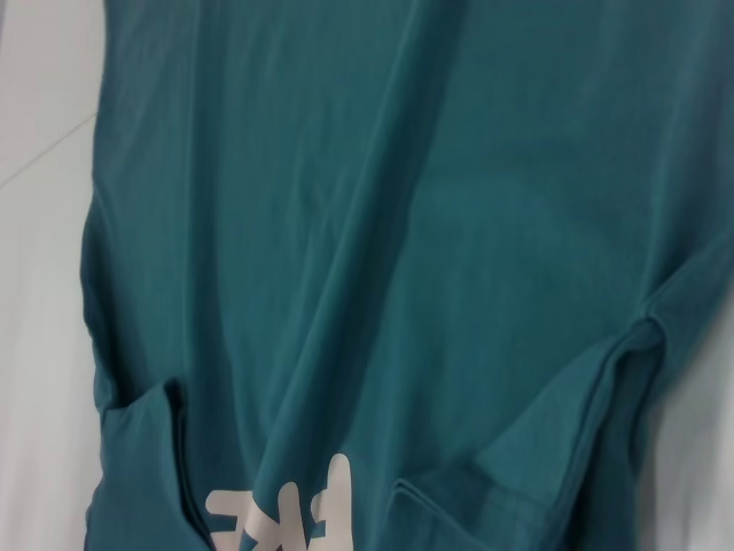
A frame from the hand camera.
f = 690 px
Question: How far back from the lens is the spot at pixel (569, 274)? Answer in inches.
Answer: 9.8 in

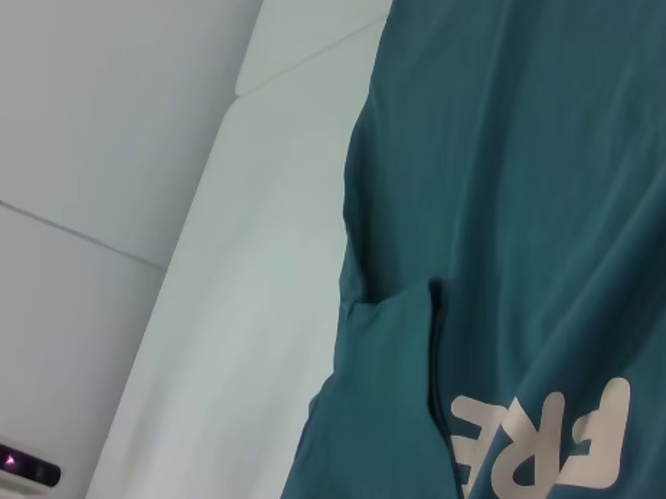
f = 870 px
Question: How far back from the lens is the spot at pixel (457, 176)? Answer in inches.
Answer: 21.1 in

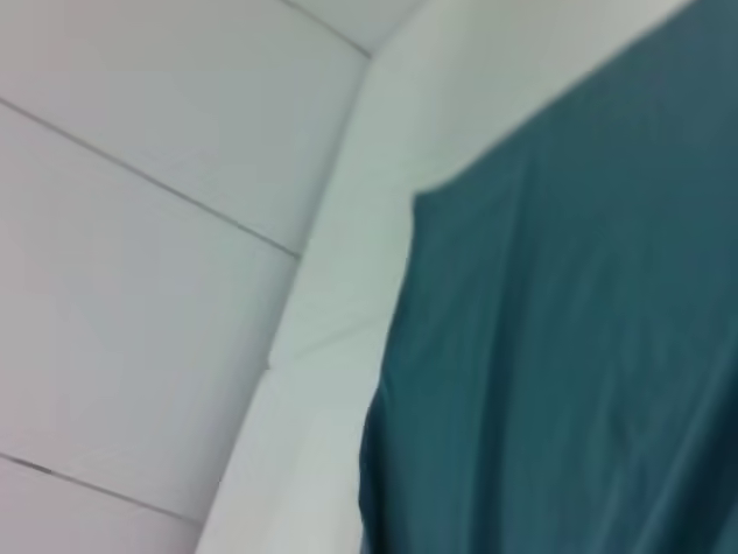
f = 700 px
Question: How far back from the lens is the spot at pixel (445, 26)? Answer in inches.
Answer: 37.9 in

